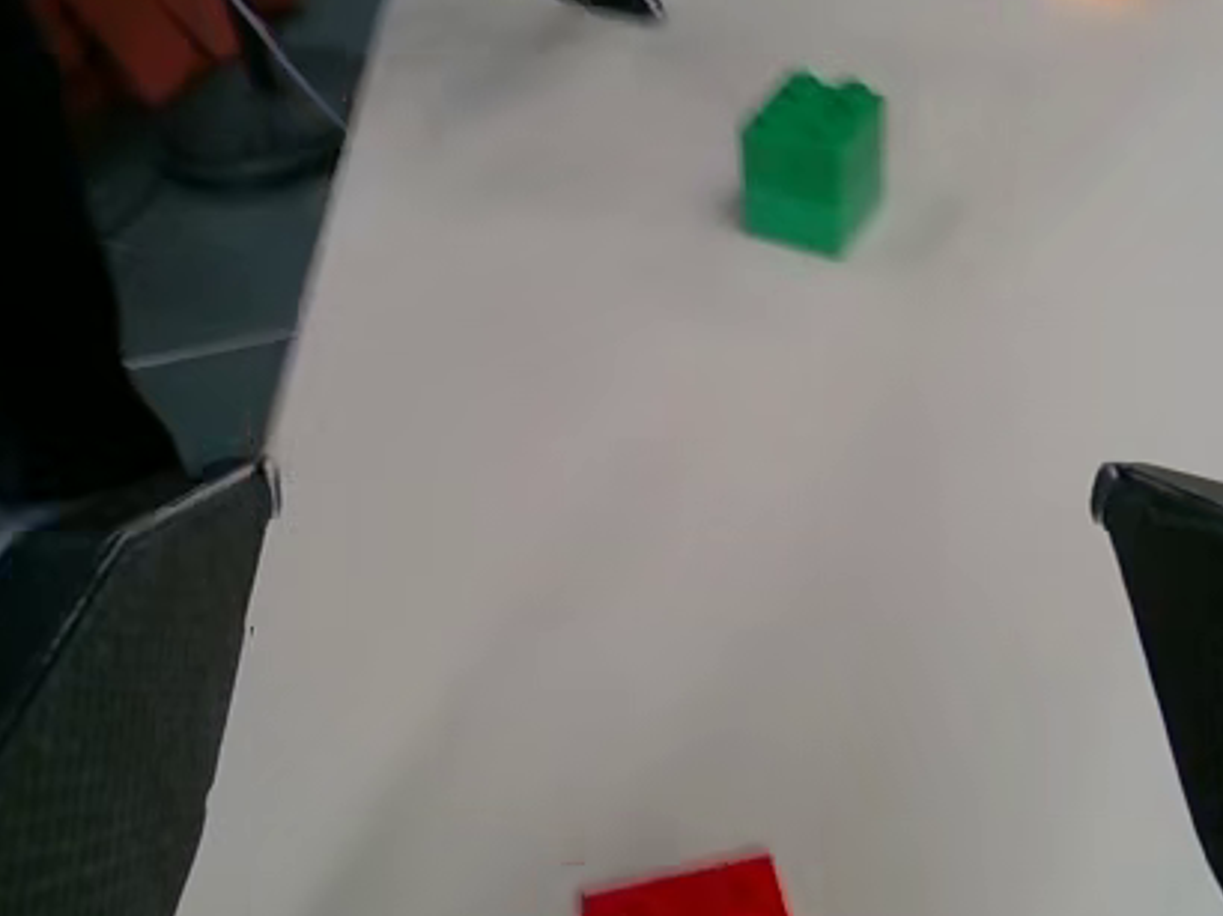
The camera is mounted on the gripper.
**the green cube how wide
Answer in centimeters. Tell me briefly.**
The estimated width of the green cube is 4.0cm.

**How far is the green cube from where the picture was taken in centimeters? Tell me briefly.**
In camera coordinates, the green cube has a depth of 31.3cm.

